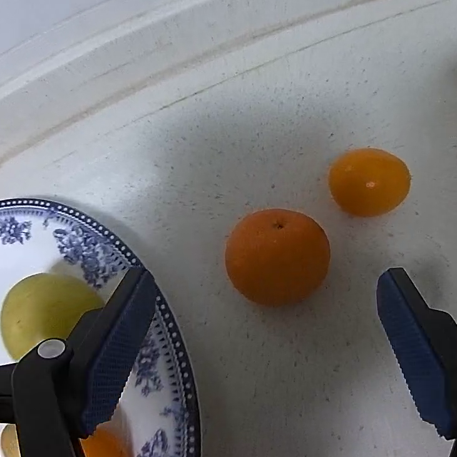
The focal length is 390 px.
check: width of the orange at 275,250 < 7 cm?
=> yes
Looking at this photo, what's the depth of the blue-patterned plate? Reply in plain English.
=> Estimated at 16.9 cm.
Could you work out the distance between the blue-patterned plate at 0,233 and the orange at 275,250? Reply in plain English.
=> Roughly 15.0 cm in a straight line.
